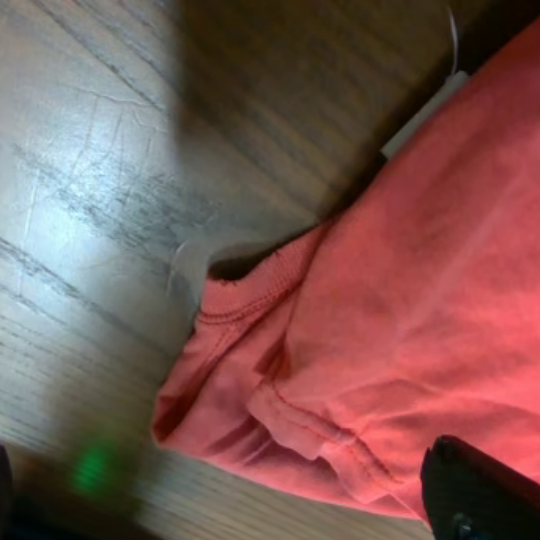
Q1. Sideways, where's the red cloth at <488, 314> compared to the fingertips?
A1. 3 in to the right

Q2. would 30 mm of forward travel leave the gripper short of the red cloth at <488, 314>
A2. Yes

